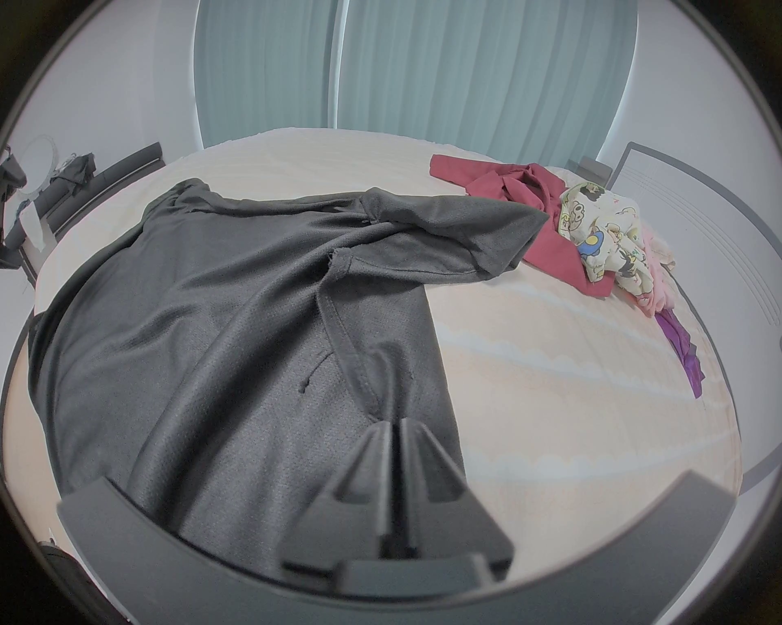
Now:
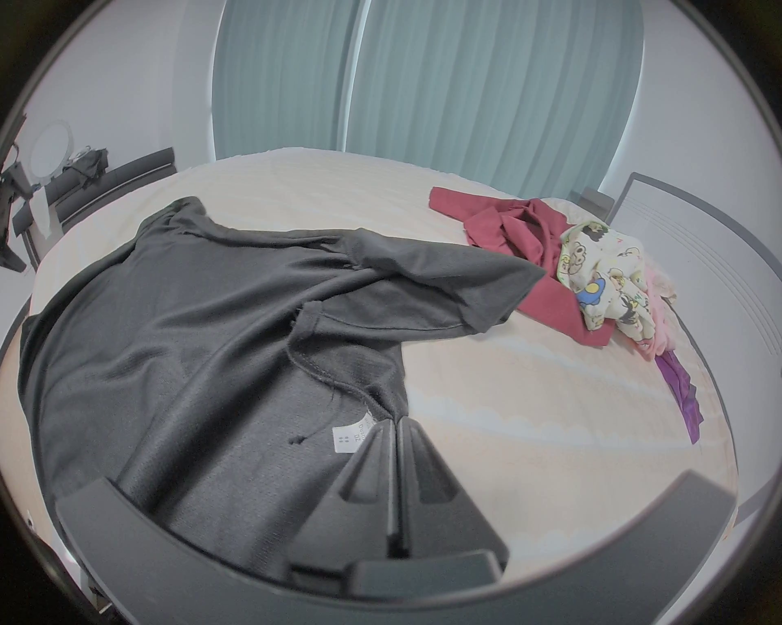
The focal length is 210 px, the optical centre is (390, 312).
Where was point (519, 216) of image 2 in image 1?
[520, 178]
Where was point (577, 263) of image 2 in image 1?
[576, 220]
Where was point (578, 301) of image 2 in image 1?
[580, 253]
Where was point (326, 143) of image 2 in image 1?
[317, 125]
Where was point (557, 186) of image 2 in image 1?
[554, 156]
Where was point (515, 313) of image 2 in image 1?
[522, 262]
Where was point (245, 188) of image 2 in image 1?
[245, 167]
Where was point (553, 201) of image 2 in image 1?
[551, 168]
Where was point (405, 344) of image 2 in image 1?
[427, 286]
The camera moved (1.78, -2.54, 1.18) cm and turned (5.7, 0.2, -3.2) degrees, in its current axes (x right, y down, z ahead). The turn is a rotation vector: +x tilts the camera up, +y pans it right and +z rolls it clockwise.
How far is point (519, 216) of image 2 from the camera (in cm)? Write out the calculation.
Same point in image 1: (520, 178)
Lens distortion: too large to triangulate
Depth ≈ 27.7 cm
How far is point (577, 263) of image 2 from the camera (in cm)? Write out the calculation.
Same point in image 1: (576, 220)
Lens distortion: too large to triangulate
Depth ≈ 20.6 cm
